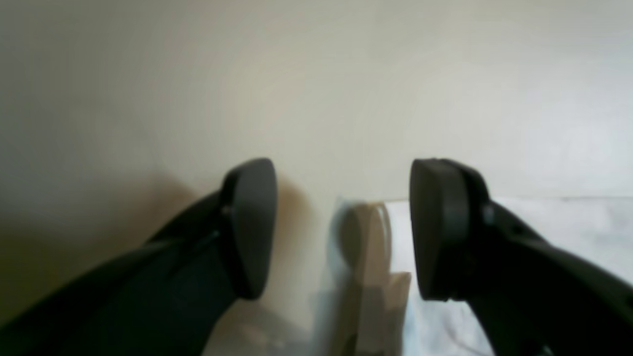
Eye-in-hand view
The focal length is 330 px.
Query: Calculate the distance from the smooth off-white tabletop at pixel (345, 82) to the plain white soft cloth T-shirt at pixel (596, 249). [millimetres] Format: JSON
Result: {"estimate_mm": 155}
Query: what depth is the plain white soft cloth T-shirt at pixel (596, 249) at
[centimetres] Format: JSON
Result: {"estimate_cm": 15.3}
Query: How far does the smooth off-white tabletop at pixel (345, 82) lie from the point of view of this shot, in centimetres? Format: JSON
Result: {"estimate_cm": 17.9}
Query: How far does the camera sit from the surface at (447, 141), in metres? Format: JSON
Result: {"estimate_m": 0.168}
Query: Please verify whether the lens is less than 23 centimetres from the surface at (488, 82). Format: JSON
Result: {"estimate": true}
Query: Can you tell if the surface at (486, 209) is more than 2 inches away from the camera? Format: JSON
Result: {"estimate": true}
